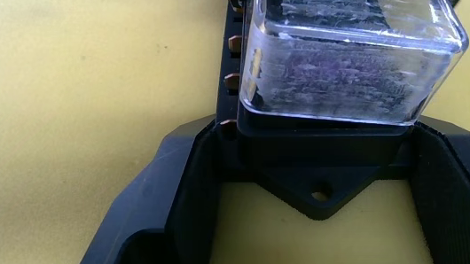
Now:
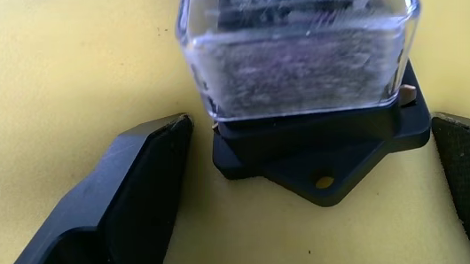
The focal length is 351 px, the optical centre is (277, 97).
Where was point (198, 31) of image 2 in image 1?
moved
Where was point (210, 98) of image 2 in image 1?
moved
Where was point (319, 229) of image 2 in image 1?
[310, 243]
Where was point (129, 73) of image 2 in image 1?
[130, 89]
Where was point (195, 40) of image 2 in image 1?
moved
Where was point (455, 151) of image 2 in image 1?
on the gripper
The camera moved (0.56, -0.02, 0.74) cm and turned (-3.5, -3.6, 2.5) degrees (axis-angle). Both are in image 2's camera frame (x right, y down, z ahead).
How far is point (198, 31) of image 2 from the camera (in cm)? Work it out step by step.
Same point in image 1: it moved, so can't triangulate
Depth ≈ 6.6 cm
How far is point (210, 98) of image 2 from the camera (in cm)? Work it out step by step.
Same point in image 1: it moved, so can't triangulate
Depth ≈ 7.3 cm
